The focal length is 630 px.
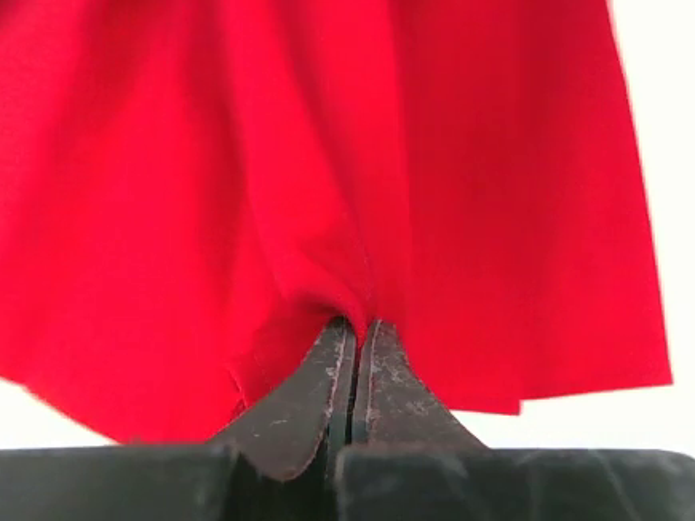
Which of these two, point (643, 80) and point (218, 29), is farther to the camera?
point (643, 80)

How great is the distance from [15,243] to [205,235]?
7.6 cm

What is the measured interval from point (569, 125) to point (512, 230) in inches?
2.00

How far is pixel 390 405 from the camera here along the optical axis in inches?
3.59

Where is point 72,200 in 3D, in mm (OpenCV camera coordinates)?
(-108, -24, 251)

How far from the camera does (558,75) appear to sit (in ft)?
0.837

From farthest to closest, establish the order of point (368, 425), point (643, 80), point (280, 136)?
point (643, 80), point (280, 136), point (368, 425)

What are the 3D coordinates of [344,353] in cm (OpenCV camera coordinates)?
(-0.1, 1.7, 11.7)

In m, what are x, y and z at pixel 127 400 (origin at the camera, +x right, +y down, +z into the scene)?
(-0.090, 0.056, 0.259)

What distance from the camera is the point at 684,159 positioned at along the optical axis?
29.8 centimetres

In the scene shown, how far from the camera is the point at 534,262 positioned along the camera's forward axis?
10.68 inches

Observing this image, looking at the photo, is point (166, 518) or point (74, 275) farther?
point (74, 275)

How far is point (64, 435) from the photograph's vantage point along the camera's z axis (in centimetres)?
31.1

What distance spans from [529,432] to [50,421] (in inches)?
9.24

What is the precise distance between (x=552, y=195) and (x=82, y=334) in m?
0.204

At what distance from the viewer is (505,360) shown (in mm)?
277

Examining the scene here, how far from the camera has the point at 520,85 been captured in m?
0.252

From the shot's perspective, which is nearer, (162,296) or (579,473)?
(579,473)

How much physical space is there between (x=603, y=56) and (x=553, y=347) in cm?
12.8

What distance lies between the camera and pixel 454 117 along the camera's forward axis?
250 millimetres

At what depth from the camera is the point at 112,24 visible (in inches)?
9.41

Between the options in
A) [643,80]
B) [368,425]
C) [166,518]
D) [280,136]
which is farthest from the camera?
[643,80]

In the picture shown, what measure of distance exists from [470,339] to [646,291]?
3.23 inches
